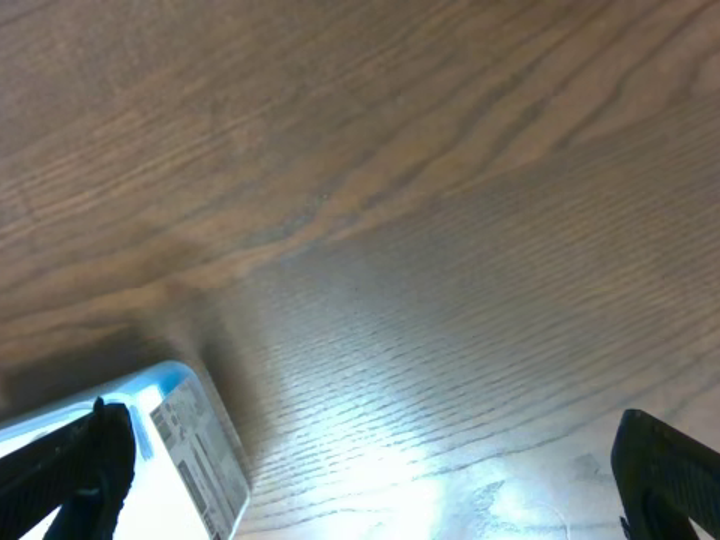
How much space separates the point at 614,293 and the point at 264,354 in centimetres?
21.7

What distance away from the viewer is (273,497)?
330mm

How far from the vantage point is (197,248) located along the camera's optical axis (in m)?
0.307

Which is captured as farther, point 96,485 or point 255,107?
point 255,107

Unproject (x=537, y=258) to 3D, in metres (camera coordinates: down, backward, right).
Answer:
(-0.007, -0.283, 0.105)

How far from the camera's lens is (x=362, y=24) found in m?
0.273

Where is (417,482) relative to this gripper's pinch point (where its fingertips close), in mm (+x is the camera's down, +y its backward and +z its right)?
(104, -221, 36)

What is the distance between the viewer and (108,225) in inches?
12.26

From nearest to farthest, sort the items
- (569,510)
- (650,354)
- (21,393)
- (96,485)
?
1. (96,485)
2. (650,354)
3. (569,510)
4. (21,393)

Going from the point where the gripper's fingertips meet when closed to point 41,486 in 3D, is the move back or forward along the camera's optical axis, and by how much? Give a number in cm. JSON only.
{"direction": "back", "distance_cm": 2.3}

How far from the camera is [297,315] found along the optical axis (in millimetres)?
307

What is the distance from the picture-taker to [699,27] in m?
0.253

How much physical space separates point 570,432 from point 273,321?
198 mm

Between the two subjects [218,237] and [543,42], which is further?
[218,237]

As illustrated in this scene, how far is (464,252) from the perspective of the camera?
0.288 meters

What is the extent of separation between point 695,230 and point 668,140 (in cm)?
5.4

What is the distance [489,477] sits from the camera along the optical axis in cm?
30.9

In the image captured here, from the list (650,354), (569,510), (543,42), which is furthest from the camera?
(569,510)

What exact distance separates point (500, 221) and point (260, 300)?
15.4 cm

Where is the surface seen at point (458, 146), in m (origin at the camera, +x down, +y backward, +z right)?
(-0.071, -0.278, 0.057)

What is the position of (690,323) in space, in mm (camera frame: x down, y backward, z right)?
(31, -279, 194)

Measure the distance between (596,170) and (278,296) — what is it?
202mm

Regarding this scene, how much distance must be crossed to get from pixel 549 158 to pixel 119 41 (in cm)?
26.2

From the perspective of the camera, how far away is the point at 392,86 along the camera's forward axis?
0.277 meters

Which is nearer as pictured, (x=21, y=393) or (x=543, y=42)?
(x=543, y=42)

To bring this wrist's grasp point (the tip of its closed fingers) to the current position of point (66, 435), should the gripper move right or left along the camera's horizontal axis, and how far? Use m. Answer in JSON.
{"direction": "left", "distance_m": 0.049}

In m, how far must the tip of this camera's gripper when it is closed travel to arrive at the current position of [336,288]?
0.208
